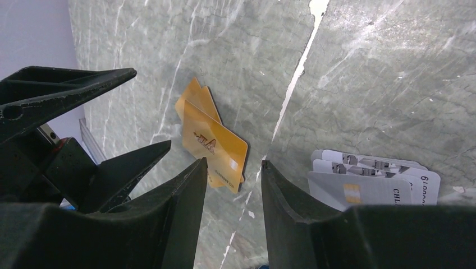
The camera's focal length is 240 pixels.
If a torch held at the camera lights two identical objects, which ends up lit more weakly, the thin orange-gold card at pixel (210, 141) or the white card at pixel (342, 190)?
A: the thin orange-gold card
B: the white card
A
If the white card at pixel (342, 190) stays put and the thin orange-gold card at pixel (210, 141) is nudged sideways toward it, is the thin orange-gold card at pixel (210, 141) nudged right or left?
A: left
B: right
B
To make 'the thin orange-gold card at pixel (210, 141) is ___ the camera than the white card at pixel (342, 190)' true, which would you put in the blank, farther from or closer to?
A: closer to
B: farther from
B
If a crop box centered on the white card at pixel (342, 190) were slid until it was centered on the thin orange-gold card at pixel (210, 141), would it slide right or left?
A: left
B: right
A
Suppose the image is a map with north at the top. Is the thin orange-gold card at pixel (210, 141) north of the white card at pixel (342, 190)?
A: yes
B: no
A
